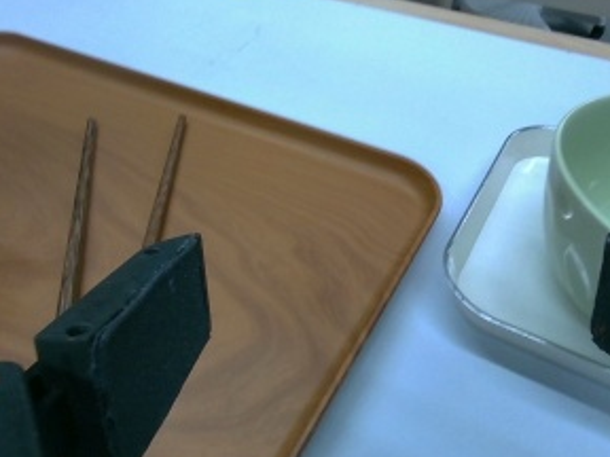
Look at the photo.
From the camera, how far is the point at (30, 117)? 30.4 centimetres
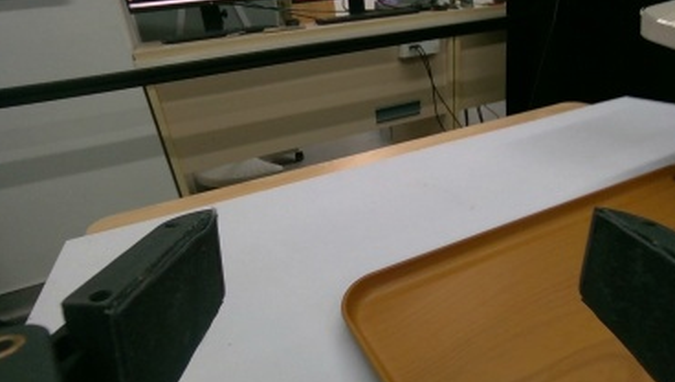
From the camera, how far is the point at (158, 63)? 122.9 centimetres
